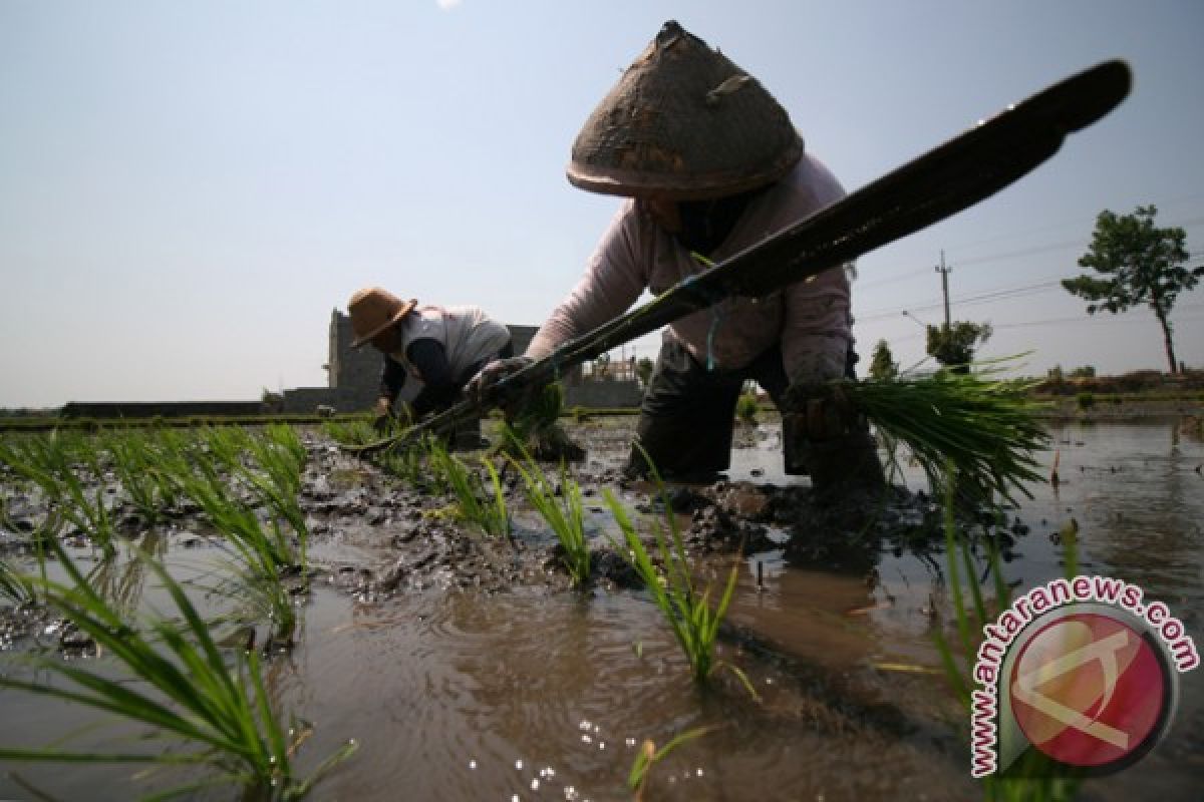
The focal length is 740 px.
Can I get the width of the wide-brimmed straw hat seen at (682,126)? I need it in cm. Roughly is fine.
34 centimeters
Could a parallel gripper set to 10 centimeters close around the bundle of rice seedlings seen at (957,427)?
nope
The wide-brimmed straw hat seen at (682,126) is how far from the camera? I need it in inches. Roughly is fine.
45 inches
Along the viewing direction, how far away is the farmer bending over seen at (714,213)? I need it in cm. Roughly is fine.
133 centimeters
